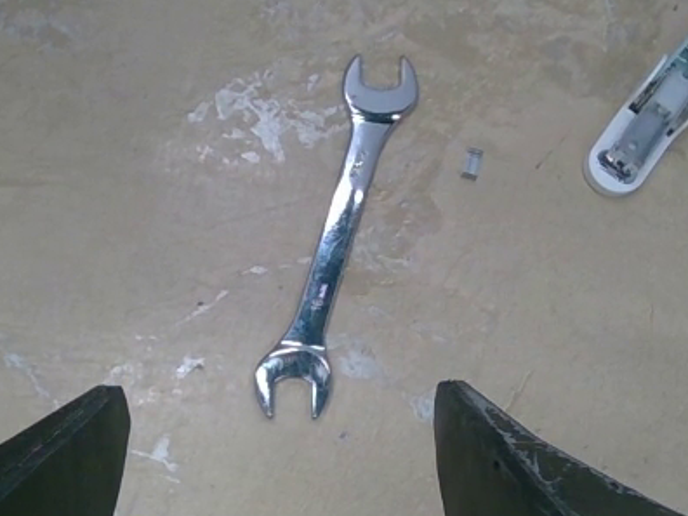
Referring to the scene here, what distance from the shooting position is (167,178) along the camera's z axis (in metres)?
0.338

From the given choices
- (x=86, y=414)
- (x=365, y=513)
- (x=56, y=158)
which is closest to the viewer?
(x=86, y=414)

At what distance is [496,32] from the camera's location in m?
0.361

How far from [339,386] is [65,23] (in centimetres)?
21.4

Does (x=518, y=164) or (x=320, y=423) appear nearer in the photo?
(x=320, y=423)

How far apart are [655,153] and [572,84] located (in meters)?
0.050

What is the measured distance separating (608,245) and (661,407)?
7.4 cm

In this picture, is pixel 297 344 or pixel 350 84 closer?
pixel 297 344

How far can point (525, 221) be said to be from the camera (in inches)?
13.48

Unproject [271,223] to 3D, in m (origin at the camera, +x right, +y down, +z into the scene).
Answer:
(-0.033, -0.015, 0.336)

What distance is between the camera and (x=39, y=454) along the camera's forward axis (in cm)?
10.0

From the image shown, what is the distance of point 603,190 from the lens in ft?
1.127

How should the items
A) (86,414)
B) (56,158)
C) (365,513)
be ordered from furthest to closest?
(56,158), (365,513), (86,414)

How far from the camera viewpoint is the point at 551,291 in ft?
1.104

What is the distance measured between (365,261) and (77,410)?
22.0 centimetres

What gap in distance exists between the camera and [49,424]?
0.114m

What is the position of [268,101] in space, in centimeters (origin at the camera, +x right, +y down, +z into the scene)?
(-3.5, -7.3, 34.8)

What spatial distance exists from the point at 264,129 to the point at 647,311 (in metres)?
0.191

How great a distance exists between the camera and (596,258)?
0.341 meters

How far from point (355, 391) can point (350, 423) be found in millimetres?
13

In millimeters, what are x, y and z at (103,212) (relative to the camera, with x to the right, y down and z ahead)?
(-108, -20, 333)

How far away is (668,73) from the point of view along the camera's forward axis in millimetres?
337

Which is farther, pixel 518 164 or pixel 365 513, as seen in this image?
pixel 518 164
